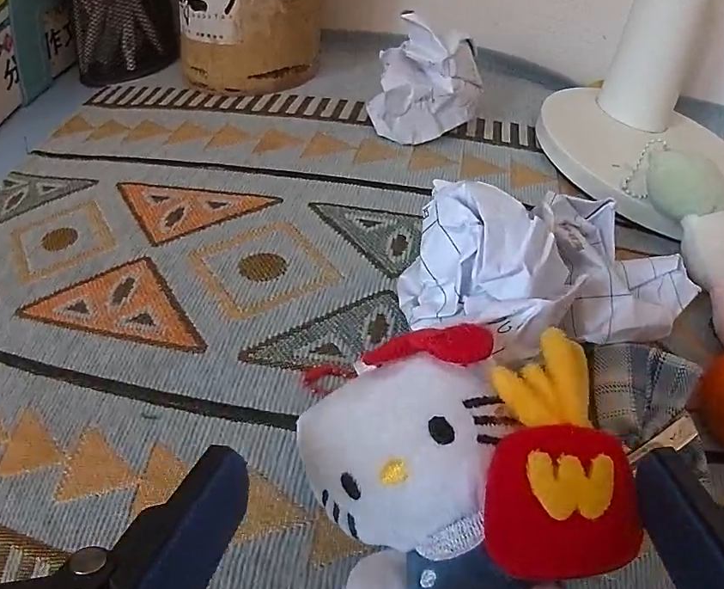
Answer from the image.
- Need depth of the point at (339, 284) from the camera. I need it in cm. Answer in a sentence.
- From the lens, the point at (339, 284) is about 19.9 cm away.
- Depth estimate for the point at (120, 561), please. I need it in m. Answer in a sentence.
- The distance from the camera to the point at (120, 561) is 0.069 m.
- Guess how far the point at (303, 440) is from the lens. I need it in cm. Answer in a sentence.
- The distance from the camera to the point at (303, 440) is 13.1 cm.
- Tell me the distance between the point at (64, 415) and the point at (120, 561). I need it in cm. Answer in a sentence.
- A straight line from the point at (64, 415) to the point at (120, 561) would be 10.2 cm long.
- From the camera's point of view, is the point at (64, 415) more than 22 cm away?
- no
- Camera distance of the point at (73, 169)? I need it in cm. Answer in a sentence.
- The camera is separated from the point at (73, 169) by 24.8 cm.
